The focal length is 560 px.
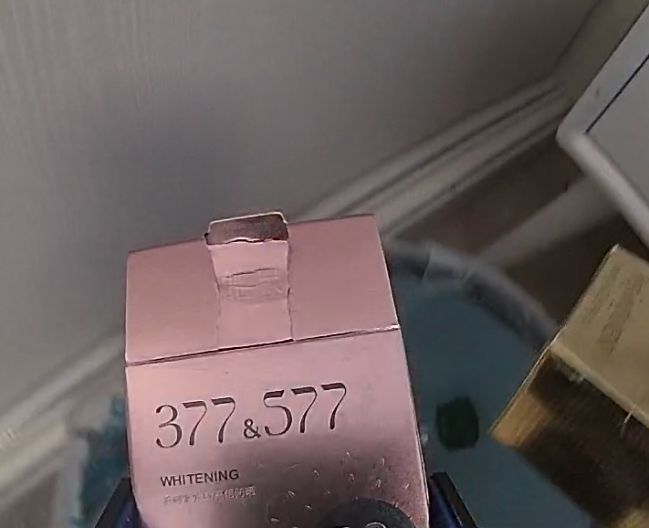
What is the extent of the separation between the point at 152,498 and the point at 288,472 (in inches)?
1.17

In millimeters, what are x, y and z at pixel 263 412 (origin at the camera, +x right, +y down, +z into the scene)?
(-13, 31, 116)

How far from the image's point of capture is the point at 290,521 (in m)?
0.10

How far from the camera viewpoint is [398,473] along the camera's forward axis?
10.9 cm

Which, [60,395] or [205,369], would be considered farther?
[60,395]

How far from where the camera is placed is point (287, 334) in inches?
4.87

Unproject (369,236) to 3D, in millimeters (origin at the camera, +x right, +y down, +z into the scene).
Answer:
(11, -7, 137)

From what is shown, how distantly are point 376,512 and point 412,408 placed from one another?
24 millimetres

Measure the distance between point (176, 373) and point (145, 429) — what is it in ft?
0.05

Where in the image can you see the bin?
[471, 338]

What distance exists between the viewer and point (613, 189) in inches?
13.93

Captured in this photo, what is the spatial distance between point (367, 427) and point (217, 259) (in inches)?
2.06

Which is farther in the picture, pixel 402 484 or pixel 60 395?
pixel 60 395

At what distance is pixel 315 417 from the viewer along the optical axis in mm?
115

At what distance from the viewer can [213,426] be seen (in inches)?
4.50

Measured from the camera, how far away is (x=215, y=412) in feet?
0.38

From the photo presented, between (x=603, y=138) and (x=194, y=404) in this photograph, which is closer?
(x=194, y=404)

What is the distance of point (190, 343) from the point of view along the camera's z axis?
0.403ft
